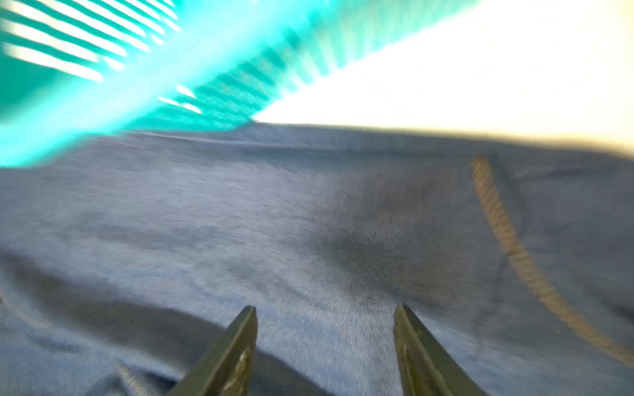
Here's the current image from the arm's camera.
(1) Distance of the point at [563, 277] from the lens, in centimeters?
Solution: 12.3 cm
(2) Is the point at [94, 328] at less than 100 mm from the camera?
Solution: no
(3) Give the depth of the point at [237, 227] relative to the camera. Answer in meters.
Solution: 0.161 m
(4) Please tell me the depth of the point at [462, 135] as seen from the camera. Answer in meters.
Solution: 0.137 m
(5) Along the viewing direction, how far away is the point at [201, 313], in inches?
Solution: 6.4 in
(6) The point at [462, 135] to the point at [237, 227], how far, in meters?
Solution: 0.160 m
